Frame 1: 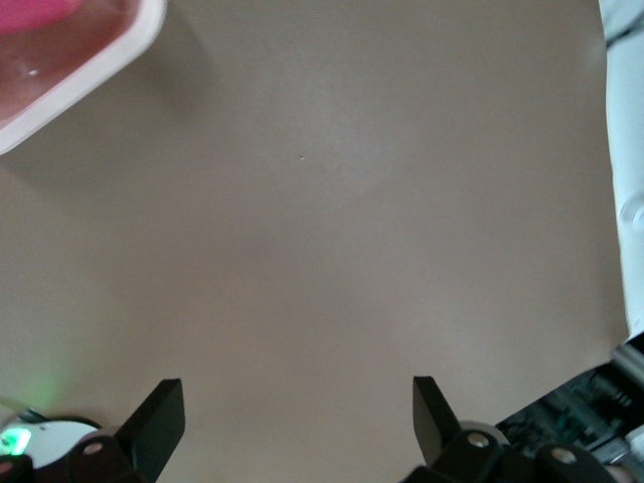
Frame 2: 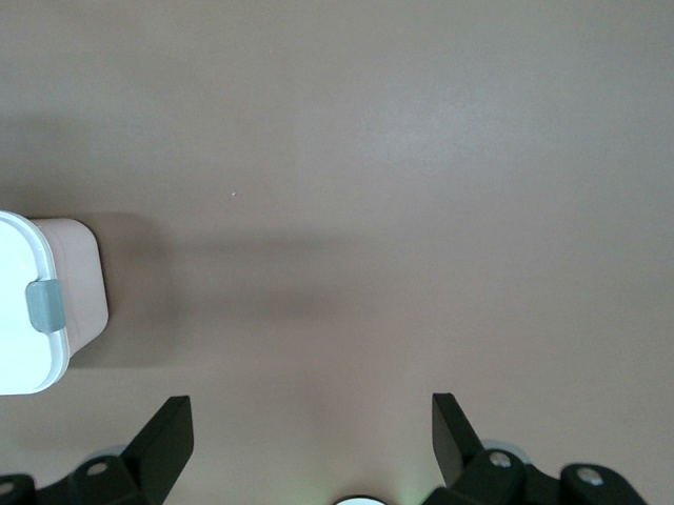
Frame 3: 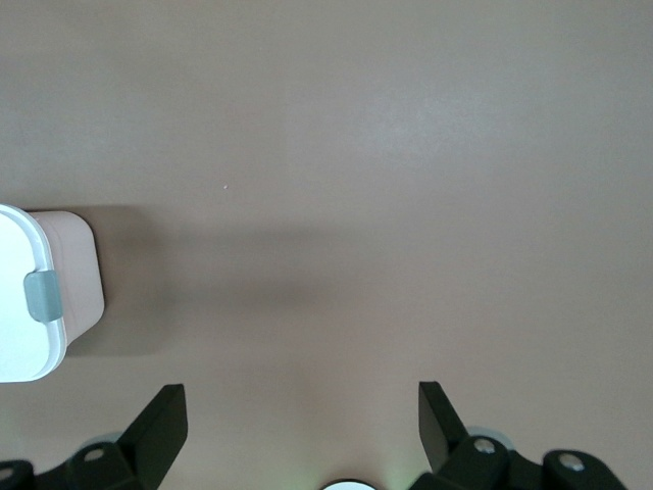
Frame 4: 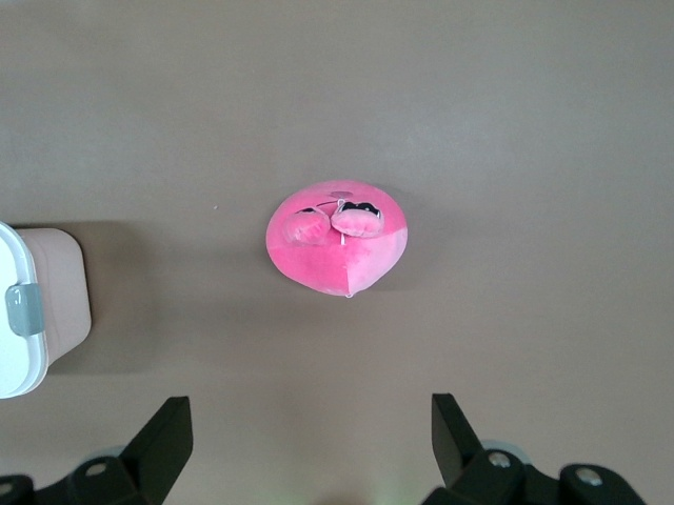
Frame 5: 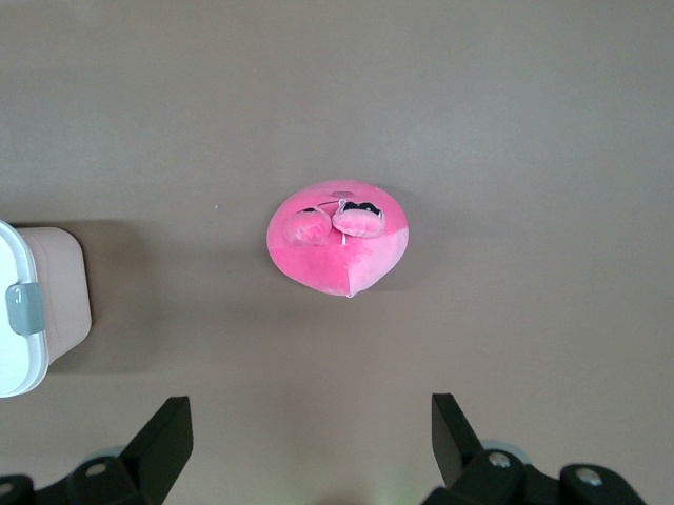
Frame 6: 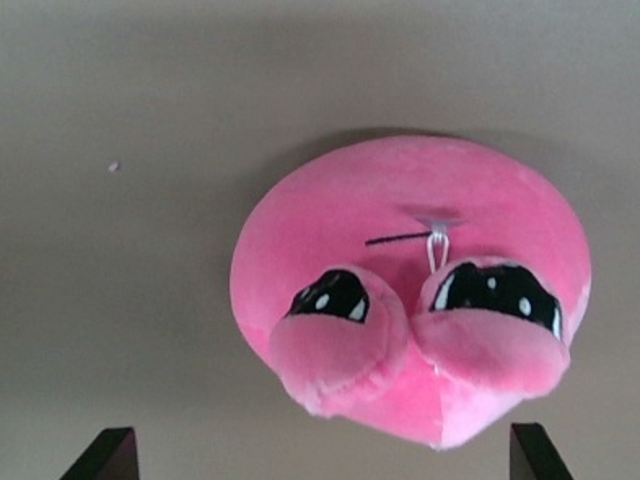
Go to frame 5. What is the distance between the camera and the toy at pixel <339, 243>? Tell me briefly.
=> 470 millimetres, roughly.
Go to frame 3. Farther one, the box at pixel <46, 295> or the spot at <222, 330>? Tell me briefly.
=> The spot at <222, 330> is the more distant one.
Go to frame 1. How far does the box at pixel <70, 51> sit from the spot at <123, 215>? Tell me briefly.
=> I get 186 millimetres.
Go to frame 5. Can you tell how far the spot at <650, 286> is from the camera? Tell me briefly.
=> It's 609 millimetres away.
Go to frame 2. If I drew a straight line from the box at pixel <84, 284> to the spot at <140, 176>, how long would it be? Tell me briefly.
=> Looks like 179 millimetres.
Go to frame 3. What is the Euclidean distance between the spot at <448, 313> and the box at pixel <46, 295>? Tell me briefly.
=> That's roughly 570 millimetres.
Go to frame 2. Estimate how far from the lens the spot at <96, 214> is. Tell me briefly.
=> Looks like 634 millimetres.
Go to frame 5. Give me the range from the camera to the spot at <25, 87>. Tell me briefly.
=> Around 620 millimetres.
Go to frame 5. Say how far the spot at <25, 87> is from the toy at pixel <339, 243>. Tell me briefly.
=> It comes to 561 millimetres.
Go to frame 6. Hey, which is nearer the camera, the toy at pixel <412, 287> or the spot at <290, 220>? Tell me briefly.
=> I'd say the toy at pixel <412, 287>.
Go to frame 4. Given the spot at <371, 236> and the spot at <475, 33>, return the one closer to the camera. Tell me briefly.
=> The spot at <371, 236> is nearer.
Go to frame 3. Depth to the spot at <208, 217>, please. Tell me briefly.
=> It's about 626 millimetres away.
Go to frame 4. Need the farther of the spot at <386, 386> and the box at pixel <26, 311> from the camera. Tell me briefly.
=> It's the spot at <386, 386>.
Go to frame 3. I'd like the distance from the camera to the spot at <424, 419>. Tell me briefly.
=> 150 millimetres from the camera.
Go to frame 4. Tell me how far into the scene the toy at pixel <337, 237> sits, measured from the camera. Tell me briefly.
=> Roughly 465 millimetres.
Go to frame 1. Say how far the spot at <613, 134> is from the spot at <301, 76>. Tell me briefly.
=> I'd say 512 millimetres.
